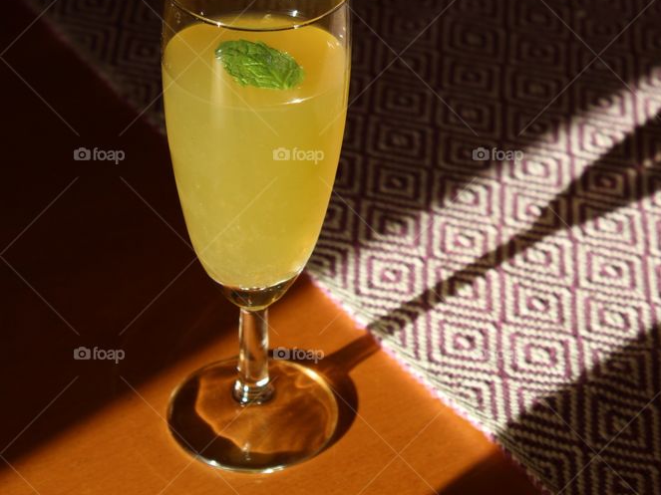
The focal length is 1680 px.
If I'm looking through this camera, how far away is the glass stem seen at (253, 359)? Approximately 0.598m.
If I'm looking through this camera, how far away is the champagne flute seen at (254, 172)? Approximately 0.533m.
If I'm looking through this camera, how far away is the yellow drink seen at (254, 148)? Approximately 0.526m.
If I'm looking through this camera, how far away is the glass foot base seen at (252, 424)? Approximately 0.596m.
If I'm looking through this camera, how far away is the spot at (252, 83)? Approximately 0.510m.
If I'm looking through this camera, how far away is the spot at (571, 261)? Approximately 0.678m.
